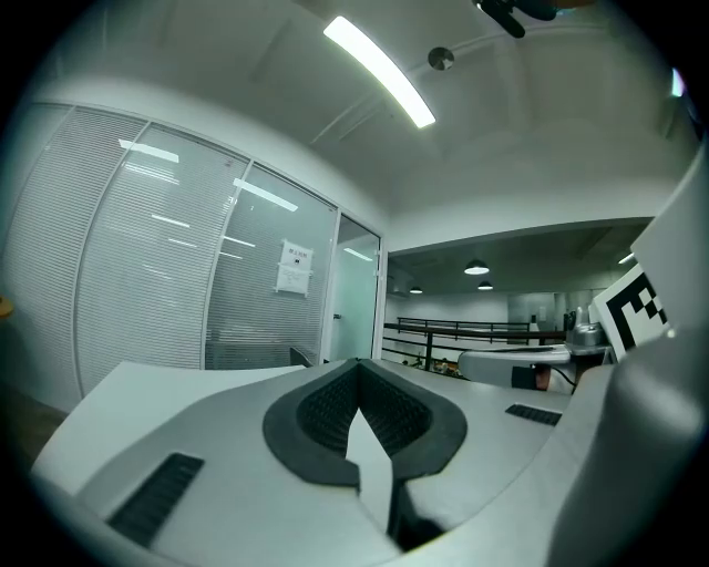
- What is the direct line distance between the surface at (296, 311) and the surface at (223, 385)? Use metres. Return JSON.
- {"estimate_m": 1.089}
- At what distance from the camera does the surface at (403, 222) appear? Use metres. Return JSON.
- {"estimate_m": 2.816}
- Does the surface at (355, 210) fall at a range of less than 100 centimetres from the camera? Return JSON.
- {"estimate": false}
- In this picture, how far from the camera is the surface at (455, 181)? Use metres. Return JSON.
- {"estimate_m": 2.210}
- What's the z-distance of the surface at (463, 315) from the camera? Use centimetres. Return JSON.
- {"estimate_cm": 638.9}
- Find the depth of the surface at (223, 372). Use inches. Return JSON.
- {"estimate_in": 26.3}
